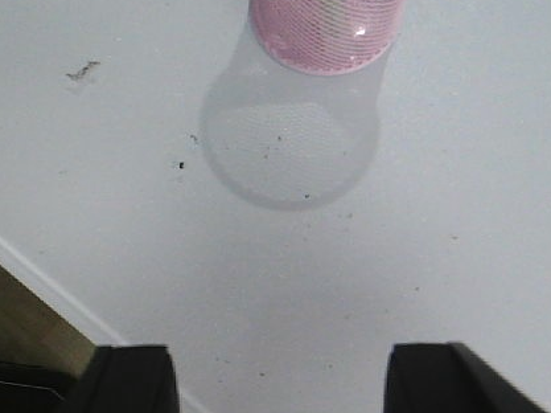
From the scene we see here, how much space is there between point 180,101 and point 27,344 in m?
0.812

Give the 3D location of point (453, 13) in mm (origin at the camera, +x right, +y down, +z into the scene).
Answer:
(98, -106, 363)

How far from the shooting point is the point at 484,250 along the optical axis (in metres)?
0.320

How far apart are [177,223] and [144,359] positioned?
8.57 inches

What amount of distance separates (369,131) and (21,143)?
0.177 meters

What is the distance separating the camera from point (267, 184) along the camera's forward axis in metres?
0.327

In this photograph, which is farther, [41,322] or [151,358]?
[41,322]

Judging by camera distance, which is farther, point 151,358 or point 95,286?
point 95,286

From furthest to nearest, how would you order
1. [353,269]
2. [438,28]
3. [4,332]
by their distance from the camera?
[4,332] > [438,28] > [353,269]

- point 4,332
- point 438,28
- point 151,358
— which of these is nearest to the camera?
point 151,358

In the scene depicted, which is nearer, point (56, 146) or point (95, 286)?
point (95, 286)

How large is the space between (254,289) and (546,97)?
185 mm

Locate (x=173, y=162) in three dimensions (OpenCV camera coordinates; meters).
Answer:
(-0.052, -0.022, 0.329)

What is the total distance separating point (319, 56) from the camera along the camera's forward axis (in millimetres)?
331

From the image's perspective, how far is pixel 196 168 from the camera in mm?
328

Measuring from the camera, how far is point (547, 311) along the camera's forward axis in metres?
0.311

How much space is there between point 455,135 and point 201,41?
0.470 feet

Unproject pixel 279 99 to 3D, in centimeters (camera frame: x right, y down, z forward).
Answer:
(0.2, -5.6, 34.3)

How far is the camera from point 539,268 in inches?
12.51

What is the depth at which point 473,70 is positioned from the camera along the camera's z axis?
13.87 inches

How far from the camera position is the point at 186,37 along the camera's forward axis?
353 millimetres

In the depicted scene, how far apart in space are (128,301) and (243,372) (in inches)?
2.50

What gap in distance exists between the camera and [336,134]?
1.107ft
